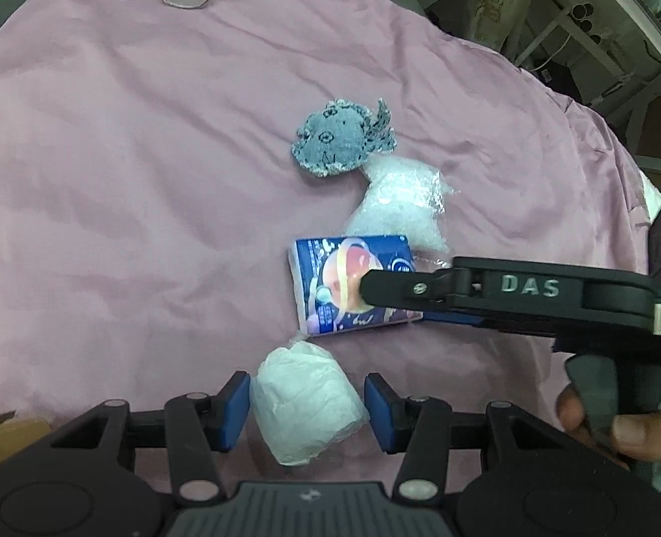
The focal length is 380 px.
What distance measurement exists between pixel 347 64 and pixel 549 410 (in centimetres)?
32.0

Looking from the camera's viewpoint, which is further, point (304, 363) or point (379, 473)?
point (379, 473)

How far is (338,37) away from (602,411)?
343 millimetres

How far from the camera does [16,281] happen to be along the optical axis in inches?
6.03

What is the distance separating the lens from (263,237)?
21.2cm

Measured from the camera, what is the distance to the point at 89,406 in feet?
0.488

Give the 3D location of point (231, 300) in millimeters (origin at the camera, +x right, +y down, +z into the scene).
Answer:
(-52, 17, 193)

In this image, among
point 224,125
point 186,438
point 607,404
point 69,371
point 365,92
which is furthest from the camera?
point 365,92

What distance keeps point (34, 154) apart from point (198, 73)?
0.421 ft

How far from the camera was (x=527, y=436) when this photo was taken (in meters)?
0.075

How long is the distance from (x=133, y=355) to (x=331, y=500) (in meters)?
0.149

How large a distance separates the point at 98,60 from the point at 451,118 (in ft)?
0.965

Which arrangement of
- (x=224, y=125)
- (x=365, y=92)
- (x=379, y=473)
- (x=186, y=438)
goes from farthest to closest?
(x=365, y=92) → (x=224, y=125) → (x=379, y=473) → (x=186, y=438)

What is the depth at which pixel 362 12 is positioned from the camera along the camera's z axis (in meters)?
0.319

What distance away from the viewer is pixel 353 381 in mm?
199

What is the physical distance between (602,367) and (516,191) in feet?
0.693

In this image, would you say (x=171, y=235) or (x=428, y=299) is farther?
(x=171, y=235)

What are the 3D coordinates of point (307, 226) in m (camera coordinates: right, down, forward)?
(-0.014, -0.025, 0.224)

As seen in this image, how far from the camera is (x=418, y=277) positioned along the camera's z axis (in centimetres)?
16.4

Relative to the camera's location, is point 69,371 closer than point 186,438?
No

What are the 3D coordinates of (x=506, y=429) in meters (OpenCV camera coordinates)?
(0.042, 0.037, 0.075)

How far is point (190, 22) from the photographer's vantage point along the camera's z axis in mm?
249

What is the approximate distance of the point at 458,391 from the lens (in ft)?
0.704
